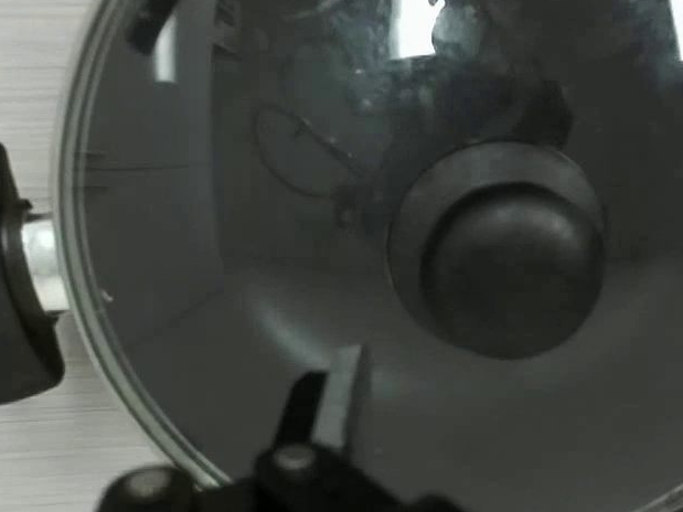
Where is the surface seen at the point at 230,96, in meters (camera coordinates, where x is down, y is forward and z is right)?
(-0.046, 0.243, -0.032)

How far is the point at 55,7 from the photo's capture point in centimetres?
34.8

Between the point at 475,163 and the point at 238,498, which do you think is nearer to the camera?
the point at 238,498

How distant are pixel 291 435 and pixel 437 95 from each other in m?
0.127

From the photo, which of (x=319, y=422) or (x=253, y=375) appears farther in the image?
(x=253, y=375)

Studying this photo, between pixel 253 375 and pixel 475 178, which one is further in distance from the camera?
pixel 253 375

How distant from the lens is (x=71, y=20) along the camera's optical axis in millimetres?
350

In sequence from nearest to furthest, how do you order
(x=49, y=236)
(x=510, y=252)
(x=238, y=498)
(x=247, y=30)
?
(x=238, y=498) → (x=510, y=252) → (x=247, y=30) → (x=49, y=236)

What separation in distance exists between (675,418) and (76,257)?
192mm

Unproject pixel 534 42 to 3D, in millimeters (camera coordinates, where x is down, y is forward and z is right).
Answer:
(-60, 224, 54)

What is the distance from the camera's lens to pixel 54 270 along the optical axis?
26.3 cm

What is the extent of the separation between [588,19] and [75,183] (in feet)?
0.516

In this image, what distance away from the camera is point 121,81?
0.804 ft

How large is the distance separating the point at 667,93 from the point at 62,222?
7.18 inches

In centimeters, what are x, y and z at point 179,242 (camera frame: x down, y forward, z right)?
(-0.4, 25.9, -4.9)

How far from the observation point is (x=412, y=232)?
0.193m

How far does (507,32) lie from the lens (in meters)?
0.224

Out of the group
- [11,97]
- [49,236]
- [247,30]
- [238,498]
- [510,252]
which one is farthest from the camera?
[11,97]

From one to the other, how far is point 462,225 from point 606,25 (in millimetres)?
84

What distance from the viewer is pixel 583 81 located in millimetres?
226

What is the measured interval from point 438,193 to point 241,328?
100 millimetres

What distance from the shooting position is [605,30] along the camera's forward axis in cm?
22.2

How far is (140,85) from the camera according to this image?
0.245 m
